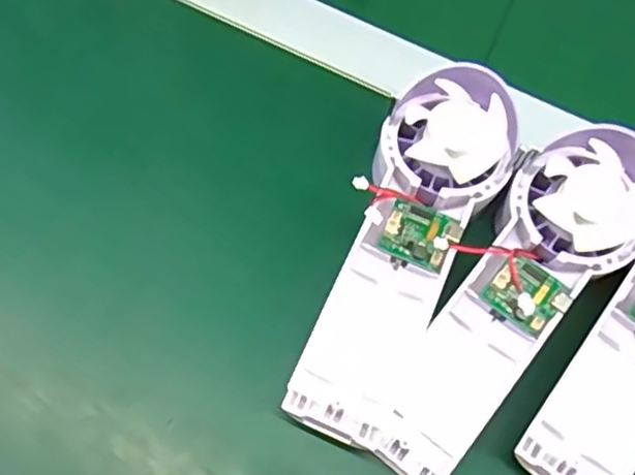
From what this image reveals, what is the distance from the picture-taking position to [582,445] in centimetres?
27.8

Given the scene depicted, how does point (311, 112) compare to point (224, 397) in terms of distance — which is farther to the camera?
point (311, 112)

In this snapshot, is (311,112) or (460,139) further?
(311,112)

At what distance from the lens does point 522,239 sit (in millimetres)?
314

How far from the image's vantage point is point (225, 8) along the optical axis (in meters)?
0.388

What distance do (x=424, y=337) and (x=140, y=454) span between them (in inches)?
5.10

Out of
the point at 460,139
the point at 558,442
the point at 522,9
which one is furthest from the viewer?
the point at 522,9

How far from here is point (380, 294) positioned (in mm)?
298

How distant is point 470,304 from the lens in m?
0.304

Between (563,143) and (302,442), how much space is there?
182 mm

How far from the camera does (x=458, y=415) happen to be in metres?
0.283

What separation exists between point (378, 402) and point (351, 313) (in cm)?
3.9

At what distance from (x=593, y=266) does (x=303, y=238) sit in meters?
0.175

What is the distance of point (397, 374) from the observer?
288mm

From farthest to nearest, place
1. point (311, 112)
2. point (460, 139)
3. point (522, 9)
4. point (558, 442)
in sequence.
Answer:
point (522, 9), point (311, 112), point (460, 139), point (558, 442)

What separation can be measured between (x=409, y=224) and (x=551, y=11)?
34.63 inches

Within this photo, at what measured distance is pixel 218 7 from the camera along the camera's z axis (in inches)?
15.28

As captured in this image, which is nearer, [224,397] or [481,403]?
[481,403]

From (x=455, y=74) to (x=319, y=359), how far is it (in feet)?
0.484

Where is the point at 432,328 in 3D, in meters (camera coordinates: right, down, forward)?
(0.051, 0.040, 0.300)

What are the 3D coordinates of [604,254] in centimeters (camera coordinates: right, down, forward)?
(12.9, 0.8, 30.6)

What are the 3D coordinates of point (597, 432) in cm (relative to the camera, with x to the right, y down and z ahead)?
(11.6, 8.0, 28.0)

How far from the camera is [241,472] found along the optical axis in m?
0.283
